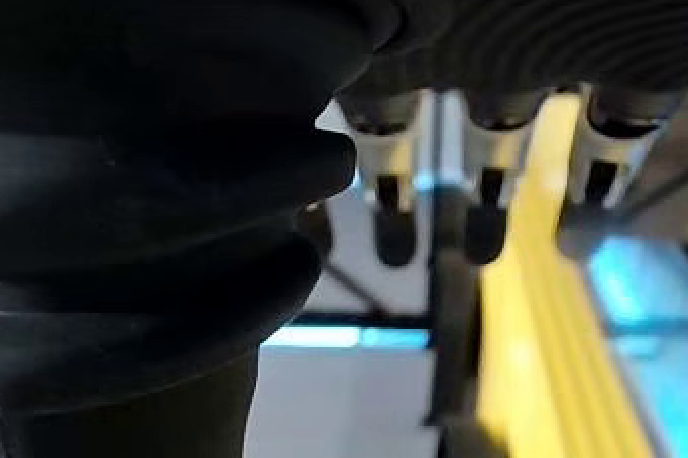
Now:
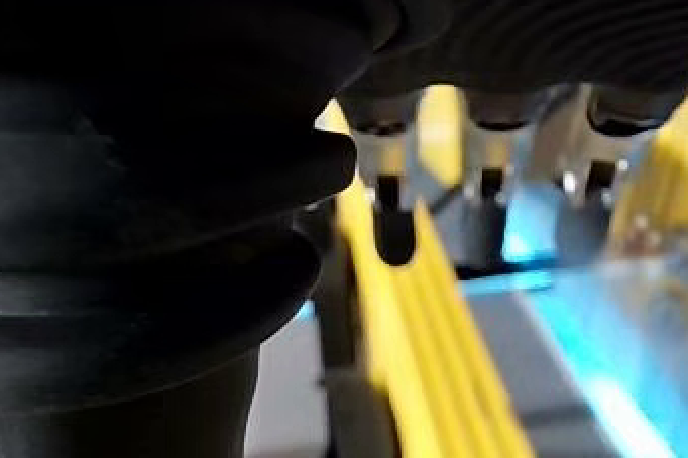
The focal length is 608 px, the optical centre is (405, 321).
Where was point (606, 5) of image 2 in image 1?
on the gripper
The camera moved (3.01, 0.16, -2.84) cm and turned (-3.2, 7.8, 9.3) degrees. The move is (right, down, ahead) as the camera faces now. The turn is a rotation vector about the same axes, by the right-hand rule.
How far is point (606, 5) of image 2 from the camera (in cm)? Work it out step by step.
In image 1: it moves with the camera, so can't triangulate
Depth by eye: about 7.4 cm
